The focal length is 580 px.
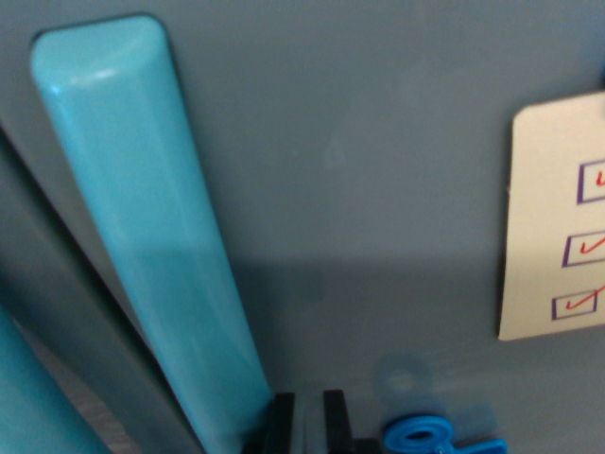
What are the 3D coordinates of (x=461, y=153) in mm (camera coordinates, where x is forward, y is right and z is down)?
(125, 33, -17)

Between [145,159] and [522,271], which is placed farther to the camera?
[522,271]

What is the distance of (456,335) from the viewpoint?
16.8 cm

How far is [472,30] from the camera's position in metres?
0.108

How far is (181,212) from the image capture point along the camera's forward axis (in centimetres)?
10.9

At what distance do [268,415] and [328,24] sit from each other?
0.097m

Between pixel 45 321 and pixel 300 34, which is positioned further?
pixel 45 321

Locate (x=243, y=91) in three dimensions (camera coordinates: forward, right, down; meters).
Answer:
(0.111, -0.012, -0.027)

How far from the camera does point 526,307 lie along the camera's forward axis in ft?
0.526

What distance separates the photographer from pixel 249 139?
11.8cm

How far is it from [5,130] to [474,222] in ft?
0.337

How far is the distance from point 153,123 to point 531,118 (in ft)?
0.250

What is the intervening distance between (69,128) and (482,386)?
0.148 meters

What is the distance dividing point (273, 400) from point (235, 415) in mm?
10

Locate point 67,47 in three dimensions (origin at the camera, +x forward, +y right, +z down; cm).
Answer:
(9.7, -4.0, -3.1)

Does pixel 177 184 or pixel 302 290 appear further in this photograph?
pixel 302 290

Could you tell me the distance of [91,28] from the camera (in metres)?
0.098

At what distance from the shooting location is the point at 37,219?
121mm

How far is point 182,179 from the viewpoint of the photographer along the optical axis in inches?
4.21

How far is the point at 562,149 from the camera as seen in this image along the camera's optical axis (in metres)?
0.126

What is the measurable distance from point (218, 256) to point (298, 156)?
27mm
